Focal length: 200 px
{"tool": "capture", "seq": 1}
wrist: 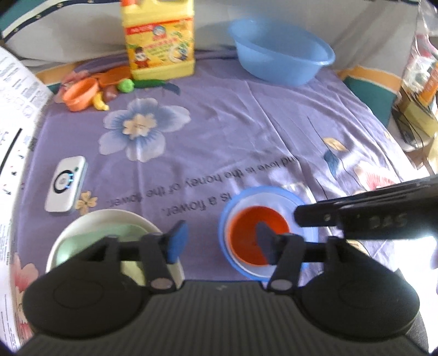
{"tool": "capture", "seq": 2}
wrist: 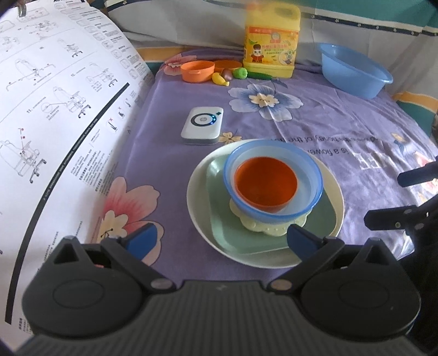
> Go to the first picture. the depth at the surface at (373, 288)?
2 inches
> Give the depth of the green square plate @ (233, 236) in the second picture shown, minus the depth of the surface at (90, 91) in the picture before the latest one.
-6 inches
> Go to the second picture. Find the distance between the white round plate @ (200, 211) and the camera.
9 inches
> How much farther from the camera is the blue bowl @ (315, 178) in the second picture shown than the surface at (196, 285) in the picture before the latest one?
6 inches
